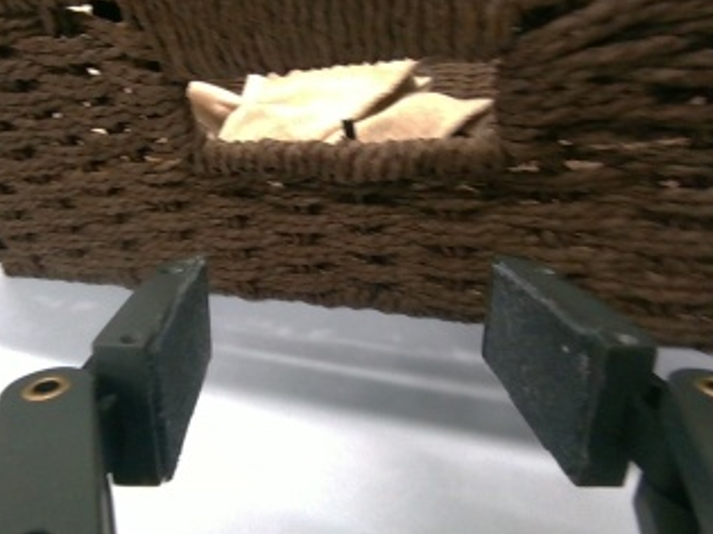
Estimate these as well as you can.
<question>Depth estimate for the point at 191,154, please.</question>
<answer>Roughly 5.4 inches</answer>
<question>Depth estimate for the point at 279,388, please.</question>
<answer>Roughly 5.8 inches</answer>
<question>Depth estimate for the point at 399,514, please.</question>
<answer>Roughly 4.5 inches</answer>
<question>Depth estimate for the point at 585,102, please.</question>
<answer>Roughly 4.0 inches</answer>
